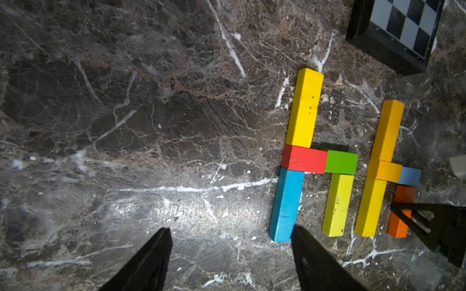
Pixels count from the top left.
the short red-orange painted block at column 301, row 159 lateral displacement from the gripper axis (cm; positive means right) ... 9.3
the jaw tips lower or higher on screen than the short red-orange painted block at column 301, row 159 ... lower
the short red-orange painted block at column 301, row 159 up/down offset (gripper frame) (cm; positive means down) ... 2.5
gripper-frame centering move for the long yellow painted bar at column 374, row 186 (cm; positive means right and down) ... 23.2, 9.0
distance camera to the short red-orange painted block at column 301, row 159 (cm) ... 20.9
